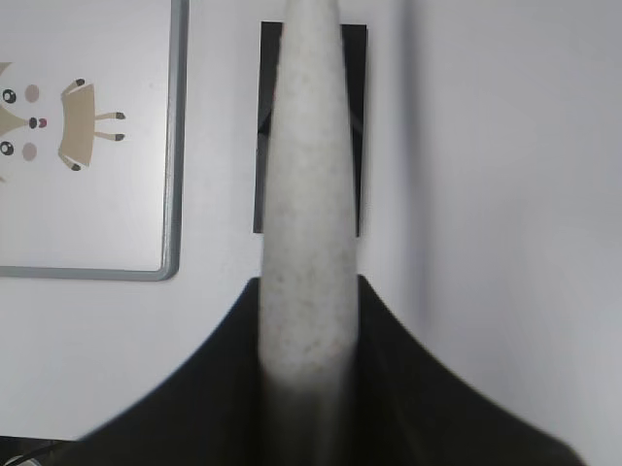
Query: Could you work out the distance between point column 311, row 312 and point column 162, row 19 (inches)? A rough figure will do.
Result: 13 in
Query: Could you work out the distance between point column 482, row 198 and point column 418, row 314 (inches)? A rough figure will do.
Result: 4 in
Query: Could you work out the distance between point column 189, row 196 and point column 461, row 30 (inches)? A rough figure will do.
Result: 9 in
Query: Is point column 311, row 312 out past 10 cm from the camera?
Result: No
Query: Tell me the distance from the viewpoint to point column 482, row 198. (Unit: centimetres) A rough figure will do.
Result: 35 cm
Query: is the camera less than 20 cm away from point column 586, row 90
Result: No
